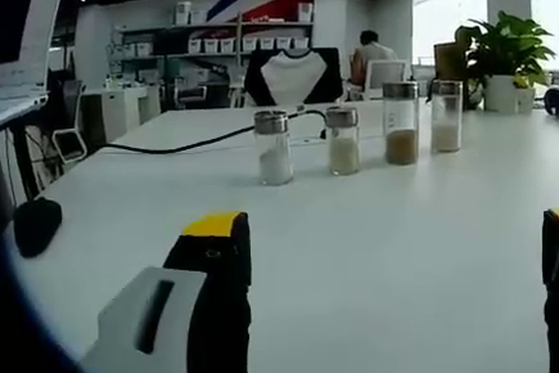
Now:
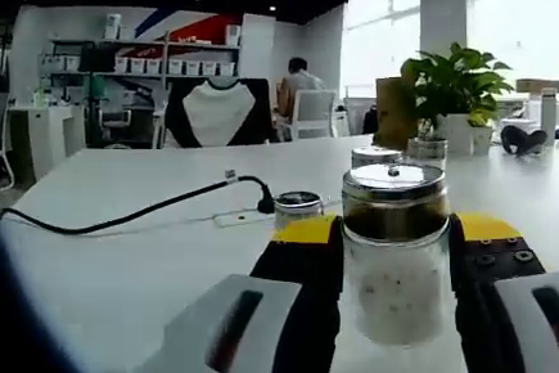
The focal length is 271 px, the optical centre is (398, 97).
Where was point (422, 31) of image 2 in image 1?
[488, 3]
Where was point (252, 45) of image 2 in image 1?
[325, 20]
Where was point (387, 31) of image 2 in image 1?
[455, 3]
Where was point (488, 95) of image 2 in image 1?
[532, 60]
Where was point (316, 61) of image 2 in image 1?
[388, 33]
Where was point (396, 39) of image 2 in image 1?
[464, 11]
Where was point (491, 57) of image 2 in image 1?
[534, 23]
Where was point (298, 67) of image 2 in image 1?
[370, 39]
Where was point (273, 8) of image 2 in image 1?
out of view
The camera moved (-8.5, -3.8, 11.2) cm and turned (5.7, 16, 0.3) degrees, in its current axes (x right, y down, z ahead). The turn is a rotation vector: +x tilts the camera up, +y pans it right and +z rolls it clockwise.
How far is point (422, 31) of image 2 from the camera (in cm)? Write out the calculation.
Same point in image 1: (488, 3)
Lens distortion: too large to triangulate
Depth by eye ≈ 307.5 cm
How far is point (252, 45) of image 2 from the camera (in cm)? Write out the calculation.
Same point in image 1: (325, 20)
Lens distortion: too large to triangulate
Depth by eye ≈ 443.9 cm
